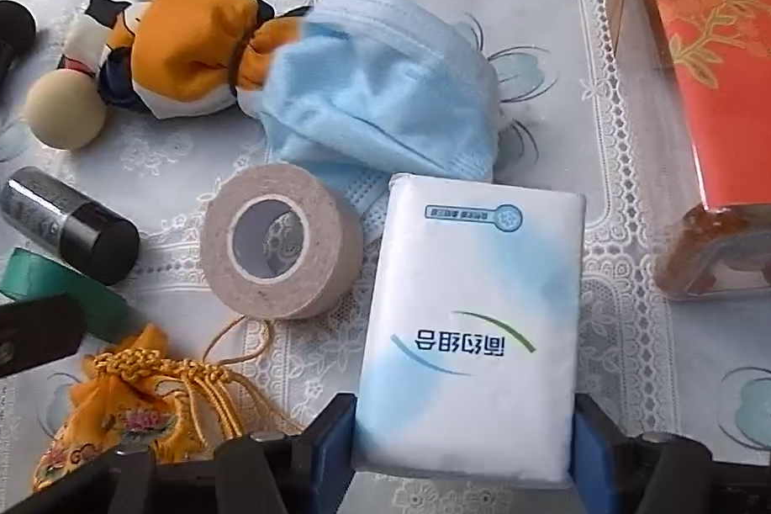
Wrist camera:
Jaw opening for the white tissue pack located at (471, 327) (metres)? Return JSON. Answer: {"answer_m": 0.046}
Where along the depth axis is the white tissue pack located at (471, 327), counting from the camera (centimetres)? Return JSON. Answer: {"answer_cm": 13.4}
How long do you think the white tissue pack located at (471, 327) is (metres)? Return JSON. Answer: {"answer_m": 0.066}
